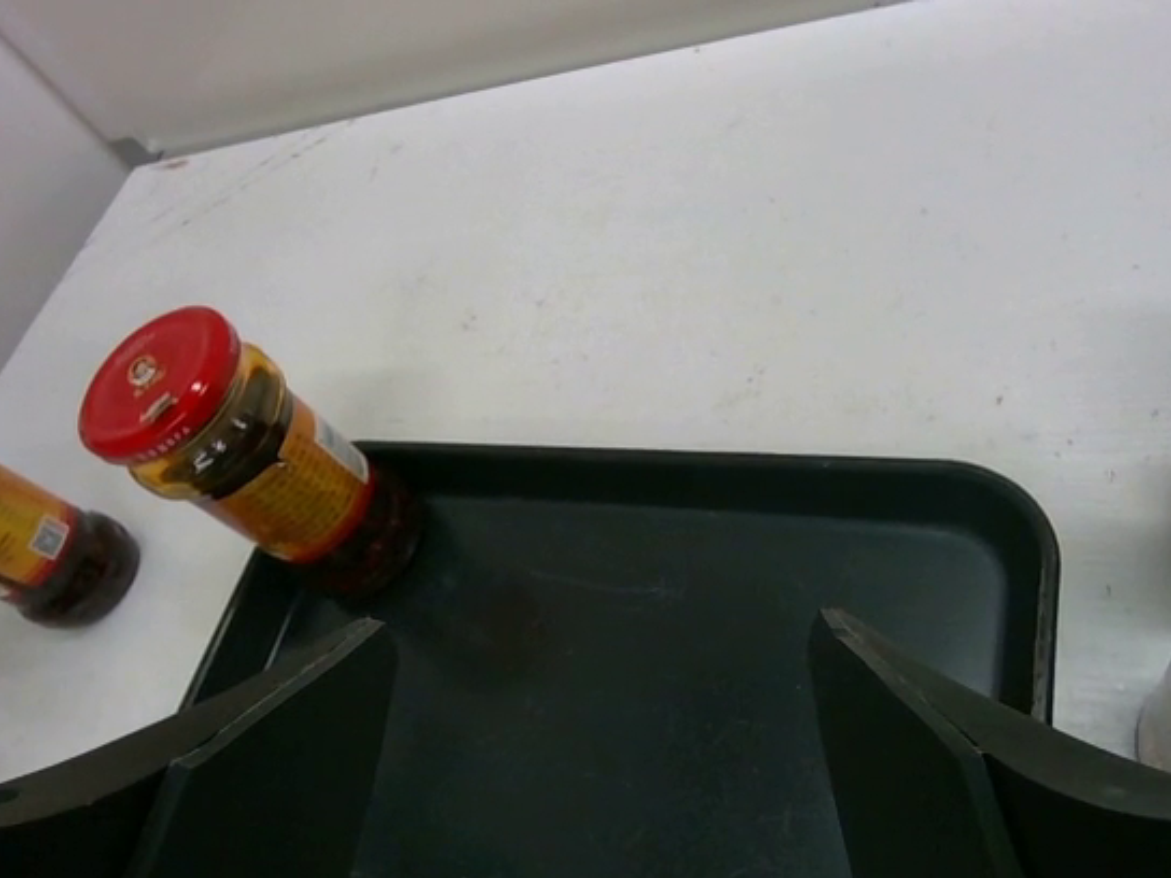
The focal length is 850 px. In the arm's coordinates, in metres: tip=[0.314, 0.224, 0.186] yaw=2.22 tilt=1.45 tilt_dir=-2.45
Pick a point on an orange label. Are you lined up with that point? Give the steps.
Orange label: at (306, 500)
Spot straight below the gripper: (795, 834)
Offset right in the image ≈ -0.165 m
Offset up in the image ≈ 0.127 m
Image right, in the arm's axes = (cos(yaw), sin(yaw)) = (cos(2.22), sin(2.22)) = (-0.605, 0.797)
Image up, in the arm's axes = (-sin(yaw), cos(yaw)) = (-0.797, -0.605)
Move = offset right × image right + offset up × image up = -0.165 × (-0.605, 0.797) + 0.127 × (-0.797, -0.605) = (-0.001, -0.208) m
Goal = tip + move = (0.314, 0.224) + (-0.001, -0.208) = (0.313, 0.016) m
Length of the move = √((-0.001)² + (-0.208)²) = 0.208 m
Lined up (within 0.02 m)? 0.208 ≥ 0.02, so no
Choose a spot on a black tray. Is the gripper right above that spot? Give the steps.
Black tray: at (603, 848)
Spot straight below the gripper: (795, 834)
Offset right in the image ≈ -0.068 m
Offset up in the image ≈ 0.001 m
Image right, in the arm's axes = (cos(yaw), sin(yaw)) = (cos(2.22), sin(2.22)) = (-0.605, 0.797)
Image up, in the arm's axes = (-sin(yaw), cos(yaw)) = (-0.797, -0.605)
Move = offset right × image right + offset up × image up = -0.068 × (-0.605, 0.797) + 0.001 × (-0.797, -0.605) = (0.040, -0.055) m
Goal = tip + move = (0.314, 0.224) + (0.040, -0.055) = (0.354, 0.169) m
Length of the move = √(0.040² + (-0.055)²) = 0.068 m
Lined up (within 0.02 m)? 0.068 ≥ 0.02, so no
